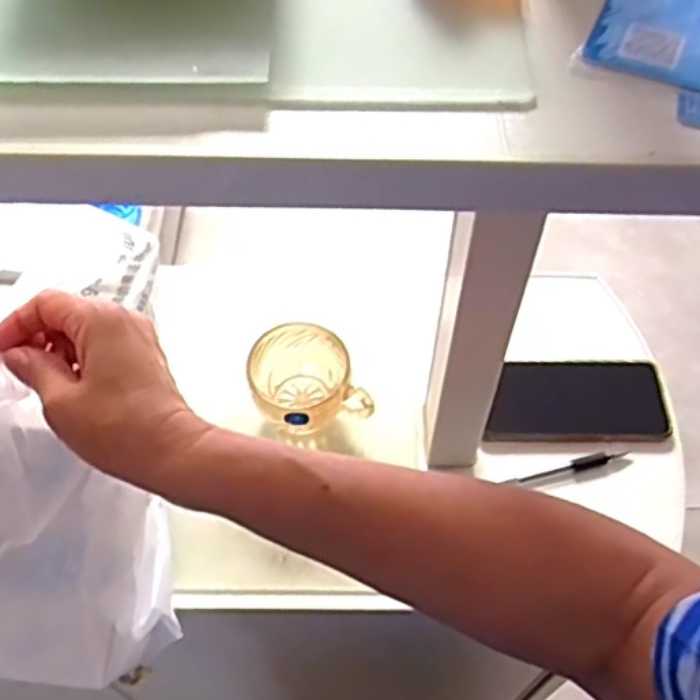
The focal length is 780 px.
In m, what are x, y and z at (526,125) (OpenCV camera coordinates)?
(0.051, -0.064, 0.220)

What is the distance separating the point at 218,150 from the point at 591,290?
59.0 centimetres

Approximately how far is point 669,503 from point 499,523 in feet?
1.05

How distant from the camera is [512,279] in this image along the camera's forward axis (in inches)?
16.94

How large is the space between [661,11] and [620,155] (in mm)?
69

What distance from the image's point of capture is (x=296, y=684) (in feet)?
4.18

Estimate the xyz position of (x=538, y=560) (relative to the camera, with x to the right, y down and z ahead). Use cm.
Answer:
(8.7, 9.6, 35.9)

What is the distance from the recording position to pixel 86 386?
1.228 ft

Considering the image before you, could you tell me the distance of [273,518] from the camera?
0.39 metres

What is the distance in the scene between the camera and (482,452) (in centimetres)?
64.1

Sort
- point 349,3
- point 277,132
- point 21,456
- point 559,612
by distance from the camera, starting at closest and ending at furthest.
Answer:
point 277,132
point 349,3
point 559,612
point 21,456

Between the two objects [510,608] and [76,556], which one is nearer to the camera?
[510,608]

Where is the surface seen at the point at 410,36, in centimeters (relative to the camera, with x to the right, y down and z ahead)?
(1.9, -9.8, 24.0)

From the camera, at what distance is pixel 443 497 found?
371 millimetres

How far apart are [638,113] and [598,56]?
0.083 feet

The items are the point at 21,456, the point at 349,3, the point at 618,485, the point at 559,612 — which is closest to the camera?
the point at 349,3

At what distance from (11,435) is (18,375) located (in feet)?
0.17

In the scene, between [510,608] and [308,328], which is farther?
[308,328]

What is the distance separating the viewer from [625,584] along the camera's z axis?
1.143 ft

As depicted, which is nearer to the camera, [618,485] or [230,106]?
[230,106]

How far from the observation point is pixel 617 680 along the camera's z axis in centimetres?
36.1

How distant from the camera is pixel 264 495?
377 mm

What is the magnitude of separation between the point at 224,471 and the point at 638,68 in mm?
250
